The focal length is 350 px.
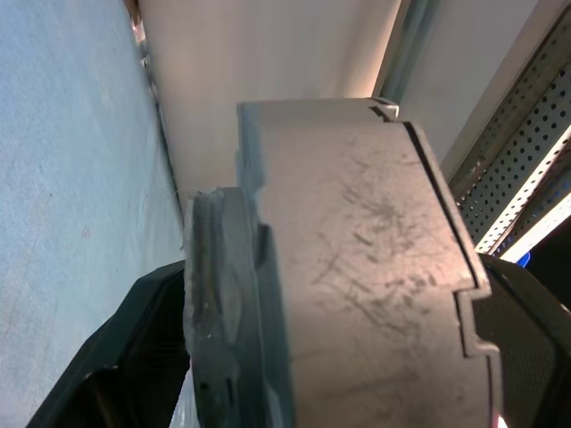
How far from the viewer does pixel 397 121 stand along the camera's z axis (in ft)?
0.241

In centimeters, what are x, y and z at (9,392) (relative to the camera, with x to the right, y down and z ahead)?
(-15.9, 10.1, 19.9)

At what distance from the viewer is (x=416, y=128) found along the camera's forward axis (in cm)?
7.2

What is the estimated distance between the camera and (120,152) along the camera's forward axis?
1.516ft

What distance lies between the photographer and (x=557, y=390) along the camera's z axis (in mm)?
62

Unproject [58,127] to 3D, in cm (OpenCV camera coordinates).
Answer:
(-19.0, -7.4, 29.0)

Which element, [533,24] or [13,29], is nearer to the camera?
[13,29]

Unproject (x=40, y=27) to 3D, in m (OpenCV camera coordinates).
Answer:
(-0.195, -0.152, 0.275)

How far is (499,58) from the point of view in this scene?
0.498 metres

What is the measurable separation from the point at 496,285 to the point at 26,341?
261 mm

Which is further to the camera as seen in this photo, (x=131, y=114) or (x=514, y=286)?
(x=131, y=114)

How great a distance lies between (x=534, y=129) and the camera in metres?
0.496

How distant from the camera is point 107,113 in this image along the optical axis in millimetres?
423

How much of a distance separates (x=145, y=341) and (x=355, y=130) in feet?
0.189

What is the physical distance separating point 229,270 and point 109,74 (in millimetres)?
467

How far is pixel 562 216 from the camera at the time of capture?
59.1 cm

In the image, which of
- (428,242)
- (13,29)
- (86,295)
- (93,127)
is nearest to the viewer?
(428,242)

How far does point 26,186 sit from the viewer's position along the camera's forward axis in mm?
234

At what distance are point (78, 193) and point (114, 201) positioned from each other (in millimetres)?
102

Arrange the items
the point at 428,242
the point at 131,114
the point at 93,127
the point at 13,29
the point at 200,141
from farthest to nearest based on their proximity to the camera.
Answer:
the point at 200,141
the point at 131,114
the point at 93,127
the point at 13,29
the point at 428,242

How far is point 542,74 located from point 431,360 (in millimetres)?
541

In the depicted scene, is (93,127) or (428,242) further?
(93,127)

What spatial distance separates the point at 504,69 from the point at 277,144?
54.3 cm
